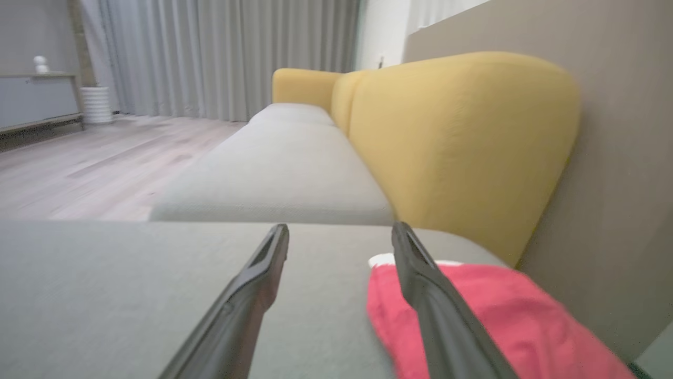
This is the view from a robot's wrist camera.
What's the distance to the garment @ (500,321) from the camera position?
0.20 meters

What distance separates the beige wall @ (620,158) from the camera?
0.44 meters

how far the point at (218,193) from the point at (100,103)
3.16 meters

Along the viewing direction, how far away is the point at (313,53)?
3.24 meters

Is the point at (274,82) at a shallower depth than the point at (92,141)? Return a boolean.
False

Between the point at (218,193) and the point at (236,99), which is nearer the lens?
The point at (218,193)

